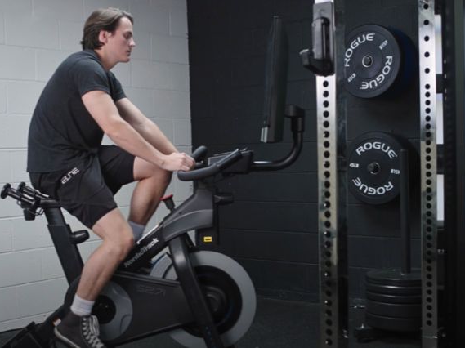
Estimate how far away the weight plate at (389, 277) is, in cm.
338.5
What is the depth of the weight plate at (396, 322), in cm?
333.0
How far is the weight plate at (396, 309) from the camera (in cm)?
331.2
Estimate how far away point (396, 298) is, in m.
3.31
